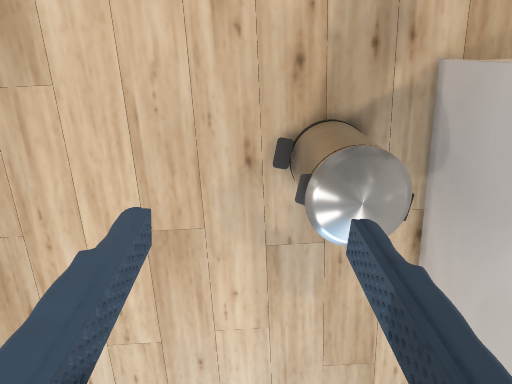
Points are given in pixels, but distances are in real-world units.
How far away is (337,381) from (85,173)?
120.4cm

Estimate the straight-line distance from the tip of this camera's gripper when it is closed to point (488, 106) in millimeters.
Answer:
979

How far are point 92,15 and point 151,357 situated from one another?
1175 mm

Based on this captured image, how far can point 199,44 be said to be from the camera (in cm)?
114.7

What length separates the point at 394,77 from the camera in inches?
46.92

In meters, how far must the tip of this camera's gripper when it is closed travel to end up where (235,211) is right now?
1.158

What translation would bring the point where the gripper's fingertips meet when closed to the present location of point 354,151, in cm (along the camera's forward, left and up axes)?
(72.0, -21.8, 10.5)

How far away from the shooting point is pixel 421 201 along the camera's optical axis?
4.355 feet

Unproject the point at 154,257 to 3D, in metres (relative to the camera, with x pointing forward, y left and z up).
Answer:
(1.371, 0.344, -0.222)

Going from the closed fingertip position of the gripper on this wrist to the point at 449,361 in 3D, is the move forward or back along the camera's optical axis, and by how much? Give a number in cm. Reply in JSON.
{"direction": "back", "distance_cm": 7.7}

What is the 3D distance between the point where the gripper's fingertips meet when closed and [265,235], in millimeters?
1195

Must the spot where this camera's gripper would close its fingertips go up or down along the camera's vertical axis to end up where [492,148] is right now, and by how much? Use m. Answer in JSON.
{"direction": "up", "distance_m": 0.118}

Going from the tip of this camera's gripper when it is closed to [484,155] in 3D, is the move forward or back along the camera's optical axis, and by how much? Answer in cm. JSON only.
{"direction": "forward", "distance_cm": 80.8}

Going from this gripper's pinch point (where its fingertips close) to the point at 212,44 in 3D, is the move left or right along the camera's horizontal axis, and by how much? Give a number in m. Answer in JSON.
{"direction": "left", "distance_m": 0.121}

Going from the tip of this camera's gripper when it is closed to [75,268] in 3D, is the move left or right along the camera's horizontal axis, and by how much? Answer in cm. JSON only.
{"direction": "left", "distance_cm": 5.0}

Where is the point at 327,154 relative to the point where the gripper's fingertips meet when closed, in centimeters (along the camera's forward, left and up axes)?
(76.1, -16.6, 10.2)

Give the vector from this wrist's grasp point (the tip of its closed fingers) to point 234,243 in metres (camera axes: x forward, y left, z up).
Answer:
(1.194, 0.070, -0.157)

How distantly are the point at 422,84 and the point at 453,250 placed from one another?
493mm

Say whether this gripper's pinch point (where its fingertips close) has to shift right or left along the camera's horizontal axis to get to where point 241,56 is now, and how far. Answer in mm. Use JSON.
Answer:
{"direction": "left", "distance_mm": 40}

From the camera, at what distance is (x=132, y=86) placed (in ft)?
3.876
